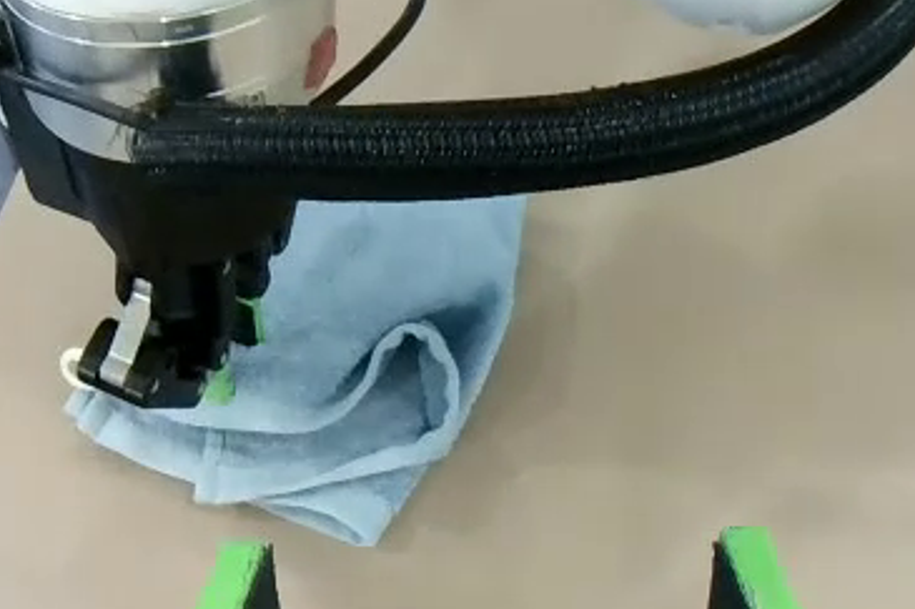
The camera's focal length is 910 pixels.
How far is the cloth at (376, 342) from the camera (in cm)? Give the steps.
Real span ≈ 20.4 cm
Edge pixels: (195, 494), (521, 222)
Apparent span = √((521 − 195)² + (494 − 222)²) = 425 px
Depth = focal length × real span / apparent span = 910 × 20.4 / 425 = 43.7 cm
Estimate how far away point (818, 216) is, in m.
0.477
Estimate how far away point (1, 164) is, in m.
1.630
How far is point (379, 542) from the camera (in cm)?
39.4
